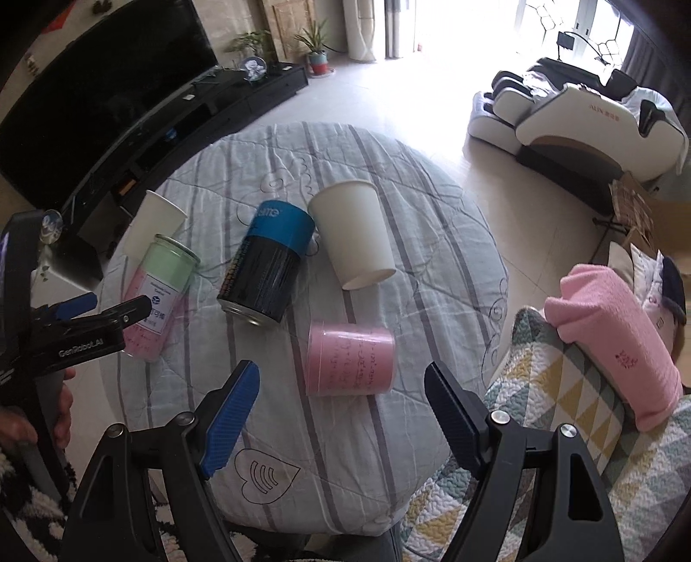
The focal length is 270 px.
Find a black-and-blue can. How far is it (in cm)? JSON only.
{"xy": [264, 266], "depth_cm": 22.6}
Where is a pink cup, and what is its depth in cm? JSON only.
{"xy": [349, 358], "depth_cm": 19.2}
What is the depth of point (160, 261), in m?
0.240
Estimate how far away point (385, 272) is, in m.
0.236
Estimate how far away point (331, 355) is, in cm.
19.2
